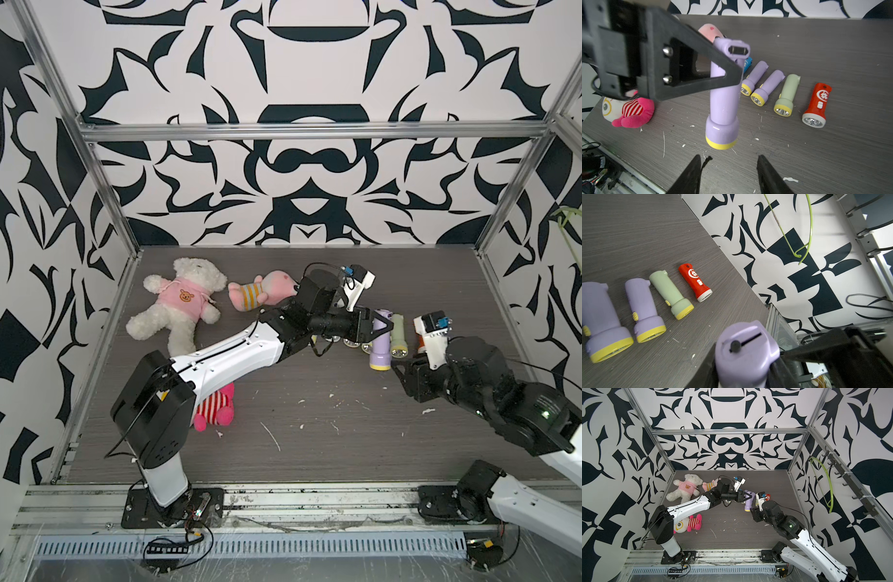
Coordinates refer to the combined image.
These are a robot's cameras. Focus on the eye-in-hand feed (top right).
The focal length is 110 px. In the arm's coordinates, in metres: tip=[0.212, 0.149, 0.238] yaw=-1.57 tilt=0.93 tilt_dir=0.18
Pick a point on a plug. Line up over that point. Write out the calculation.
Plug: pixel (738, 50)
Where the gripper would land: (751, 155)
Offset right in the image ~ 0.014 m, after correcting for the viewing angle (in raw pixels, the point is left of the landing spot)
Offset up in the image ~ 0.076 m
Image right, in the arm's axes = (cos(yaw), sin(yaw)) = (cos(-1.57), sin(-1.57)) = (0.001, -1.000)
Image up, in the arm's axes = (-sin(yaw), cos(yaw)) = (1.000, 0.001)
Move = offset right * image right + offset up * image up = 0.014 * (0.001, -1.000) + 0.076 * (1.000, 0.001) = (0.076, -0.014) m
New position = tip + move = (0.212, 0.149) + (0.076, -0.014) = (0.288, 0.135) m
Distance to move = sqrt(0.076**2 + (-0.014)**2) = 0.077 m
Lined up before the move (within 0.02 m)? 0.077 >= 0.02, so no
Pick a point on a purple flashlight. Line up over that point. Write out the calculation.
Purple flashlight: pixel (724, 100)
Where the gripper would land: (751, 155)
Offset right in the image ~ -0.003 m
Offset up in the image ~ 0.044 m
Image right, in the arm's axes = (cos(yaw), sin(yaw)) = (cos(-1.57), sin(-1.57)) = (0.001, -1.000)
Image up, in the arm's axes = (-sin(yaw), cos(yaw)) = (1.000, 0.001)
Move = offset right * image right + offset up * image up = -0.003 * (0.001, -1.000) + 0.044 * (1.000, 0.001) = (0.044, 0.003) m
New position = tip + move = (0.212, 0.149) + (0.044, 0.003) = (0.256, 0.152) m
Distance to move = sqrt(0.044**2 + 0.003**2) = 0.044 m
Lined up before the move (within 0.02 m)? 0.044 >= 0.02, so no
